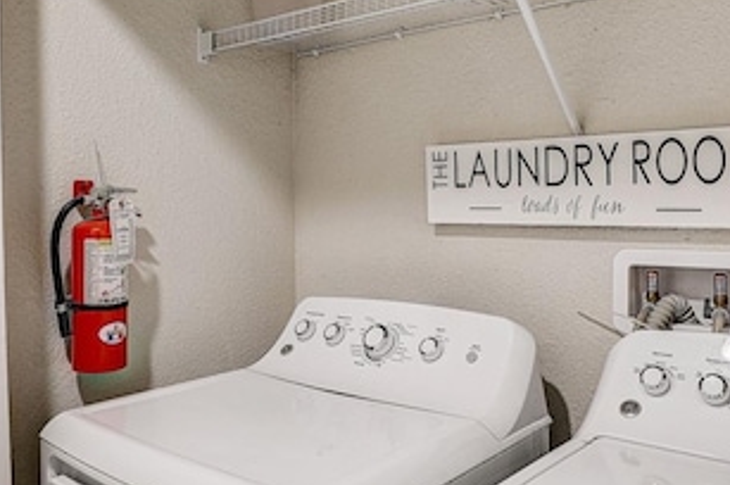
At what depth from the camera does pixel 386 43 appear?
1.86 metres

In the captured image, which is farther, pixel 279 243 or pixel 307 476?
pixel 279 243

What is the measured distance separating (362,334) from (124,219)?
0.56 metres

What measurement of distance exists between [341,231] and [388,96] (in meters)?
0.39

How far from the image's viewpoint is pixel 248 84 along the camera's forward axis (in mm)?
1946

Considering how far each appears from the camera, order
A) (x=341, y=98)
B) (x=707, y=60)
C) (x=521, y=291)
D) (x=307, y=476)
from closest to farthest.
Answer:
(x=307, y=476) < (x=707, y=60) < (x=521, y=291) < (x=341, y=98)

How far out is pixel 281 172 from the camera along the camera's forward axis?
81.0 inches

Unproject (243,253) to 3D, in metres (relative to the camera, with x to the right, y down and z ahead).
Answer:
(-0.32, 0.03, 1.94)

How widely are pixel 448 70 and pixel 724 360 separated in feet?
2.96

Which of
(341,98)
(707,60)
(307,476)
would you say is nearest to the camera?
(307,476)

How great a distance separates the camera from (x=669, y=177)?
55.5 inches

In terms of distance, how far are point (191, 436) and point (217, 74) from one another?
0.97 m

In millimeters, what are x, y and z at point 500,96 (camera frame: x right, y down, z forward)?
(312, -339, 1662)

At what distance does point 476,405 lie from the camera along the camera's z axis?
136 cm

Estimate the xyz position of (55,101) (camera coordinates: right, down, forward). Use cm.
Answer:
(-66, -30, 154)

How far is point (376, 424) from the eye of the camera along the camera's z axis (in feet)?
4.32

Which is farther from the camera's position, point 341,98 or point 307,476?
point 341,98

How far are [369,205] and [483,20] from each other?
551 mm

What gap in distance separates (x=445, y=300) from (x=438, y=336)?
0.97 ft

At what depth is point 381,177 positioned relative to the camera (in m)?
1.89

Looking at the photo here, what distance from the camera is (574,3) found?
5.05 feet

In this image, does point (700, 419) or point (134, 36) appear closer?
point (700, 419)

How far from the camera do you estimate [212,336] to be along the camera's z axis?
1.87m
